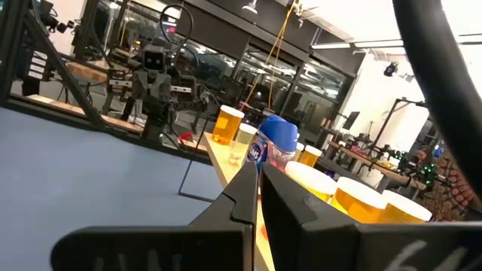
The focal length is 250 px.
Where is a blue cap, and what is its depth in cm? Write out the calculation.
Position in the image: (280, 131)
Endpoints: (267, 118), (296, 146)
Apparent size = sqrt((296 - 267)^2 + (146 - 118)^2) = 40 px
True size ≈ 5.0 cm
Distance = focal length * true size / apparent size = 250 * 5.0 / 40 = 31.2 cm
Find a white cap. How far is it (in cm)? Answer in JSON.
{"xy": [409, 206], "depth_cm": 25.6}
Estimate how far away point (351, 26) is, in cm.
383.8
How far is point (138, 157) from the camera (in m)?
0.634
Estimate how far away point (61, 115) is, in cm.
65.3
